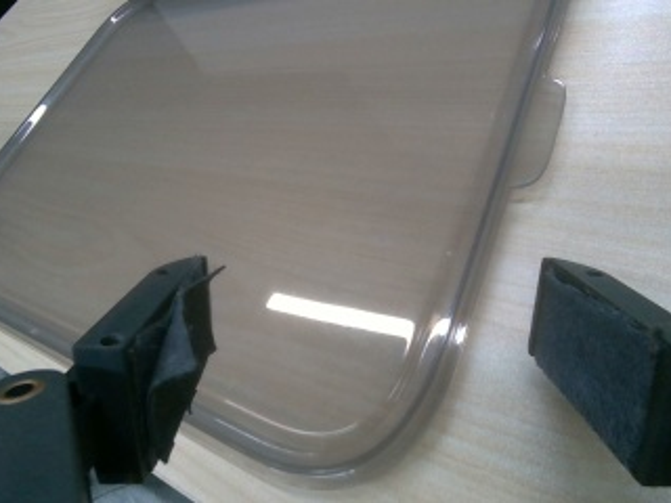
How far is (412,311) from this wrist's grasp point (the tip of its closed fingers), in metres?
0.03

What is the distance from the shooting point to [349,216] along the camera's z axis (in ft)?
0.53

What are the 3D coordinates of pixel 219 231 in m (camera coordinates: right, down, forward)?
(-0.047, -0.008, 0.185)

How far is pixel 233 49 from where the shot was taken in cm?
25.1

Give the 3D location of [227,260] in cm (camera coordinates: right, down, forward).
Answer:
(-4.2, 0.4, 17.5)

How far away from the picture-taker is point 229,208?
18.9 centimetres

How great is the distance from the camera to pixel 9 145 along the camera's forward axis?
30.7 centimetres

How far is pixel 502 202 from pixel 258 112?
0.12m

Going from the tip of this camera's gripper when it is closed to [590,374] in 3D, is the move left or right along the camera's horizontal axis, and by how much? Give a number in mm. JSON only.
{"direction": "right", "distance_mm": 35}

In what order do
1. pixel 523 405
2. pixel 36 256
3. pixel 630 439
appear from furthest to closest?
pixel 36 256 → pixel 523 405 → pixel 630 439

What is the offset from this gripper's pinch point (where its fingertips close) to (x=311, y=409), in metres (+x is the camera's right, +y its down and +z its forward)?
(-0.014, 0.040, 0.021)

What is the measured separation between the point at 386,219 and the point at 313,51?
0.11 meters

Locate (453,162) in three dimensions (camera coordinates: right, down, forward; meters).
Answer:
(0.040, -0.030, 0.156)

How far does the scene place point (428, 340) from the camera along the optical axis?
130mm

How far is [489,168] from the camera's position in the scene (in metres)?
0.15

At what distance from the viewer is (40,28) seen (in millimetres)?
405

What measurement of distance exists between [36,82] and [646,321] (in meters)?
0.42

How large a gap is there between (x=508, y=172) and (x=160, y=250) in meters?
0.14

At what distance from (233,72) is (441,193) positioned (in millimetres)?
145

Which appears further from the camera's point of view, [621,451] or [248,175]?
[248,175]

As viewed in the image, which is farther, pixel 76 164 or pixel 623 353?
pixel 76 164

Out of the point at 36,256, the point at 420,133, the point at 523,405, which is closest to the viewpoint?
the point at 523,405

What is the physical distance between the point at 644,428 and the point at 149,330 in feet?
0.24

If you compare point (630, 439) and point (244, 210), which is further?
point (244, 210)

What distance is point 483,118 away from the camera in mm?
160

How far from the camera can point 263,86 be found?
222 mm

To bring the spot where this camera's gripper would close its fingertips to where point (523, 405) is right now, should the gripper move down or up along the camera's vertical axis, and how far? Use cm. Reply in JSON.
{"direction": "down", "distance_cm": 3.2}
